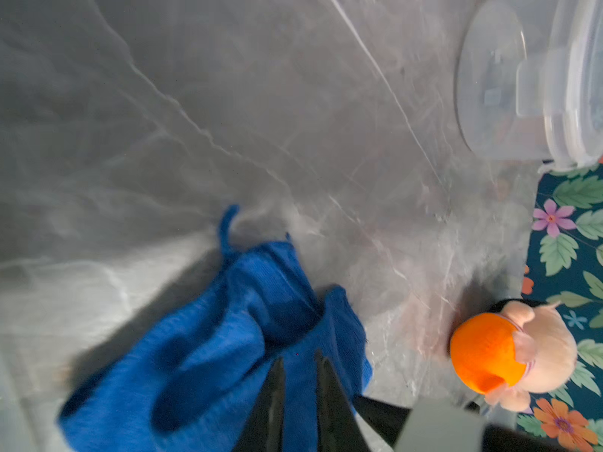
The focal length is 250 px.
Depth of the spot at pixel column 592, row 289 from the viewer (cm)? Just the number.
42.2
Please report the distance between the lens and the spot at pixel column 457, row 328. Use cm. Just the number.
32.1
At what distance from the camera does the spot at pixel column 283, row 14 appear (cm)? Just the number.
14.4
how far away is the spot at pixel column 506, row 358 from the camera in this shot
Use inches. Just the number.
10.2
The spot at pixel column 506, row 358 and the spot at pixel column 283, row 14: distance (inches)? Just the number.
13.8
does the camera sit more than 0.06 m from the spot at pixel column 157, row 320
Yes.
